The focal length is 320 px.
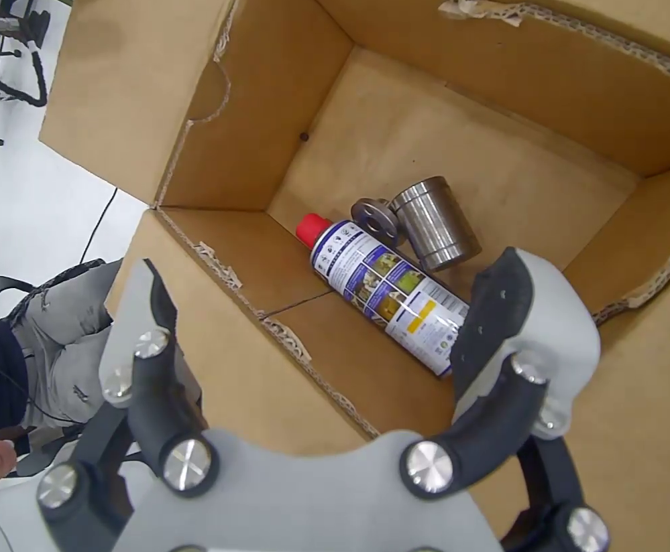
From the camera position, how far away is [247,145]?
305mm

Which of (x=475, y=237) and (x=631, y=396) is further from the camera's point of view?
(x=475, y=237)

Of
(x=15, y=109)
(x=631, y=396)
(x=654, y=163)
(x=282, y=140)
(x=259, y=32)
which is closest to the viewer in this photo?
(x=631, y=396)

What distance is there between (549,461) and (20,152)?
2956 millimetres

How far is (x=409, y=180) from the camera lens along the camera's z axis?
31.6 cm

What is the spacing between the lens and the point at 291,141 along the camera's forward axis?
34.8 centimetres

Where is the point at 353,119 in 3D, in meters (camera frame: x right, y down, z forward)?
(0.019, -0.168, 0.334)

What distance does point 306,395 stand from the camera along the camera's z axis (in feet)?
0.692

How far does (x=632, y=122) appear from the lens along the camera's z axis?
0.165m

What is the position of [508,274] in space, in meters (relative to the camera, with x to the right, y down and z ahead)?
(0.048, 0.000, 0.089)

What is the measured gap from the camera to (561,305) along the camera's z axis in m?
0.077

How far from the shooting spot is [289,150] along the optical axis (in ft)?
1.164

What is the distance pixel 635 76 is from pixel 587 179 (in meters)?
0.139

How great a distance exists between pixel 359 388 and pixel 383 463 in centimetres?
16.8

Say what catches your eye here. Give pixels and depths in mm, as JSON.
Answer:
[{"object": "metal cylinder", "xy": [435, 230], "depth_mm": 267}, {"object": "spray can", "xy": [389, 294], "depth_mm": 275}]

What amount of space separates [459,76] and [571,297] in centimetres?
24.7

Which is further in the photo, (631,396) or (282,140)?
(282,140)

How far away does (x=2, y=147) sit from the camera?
2025mm
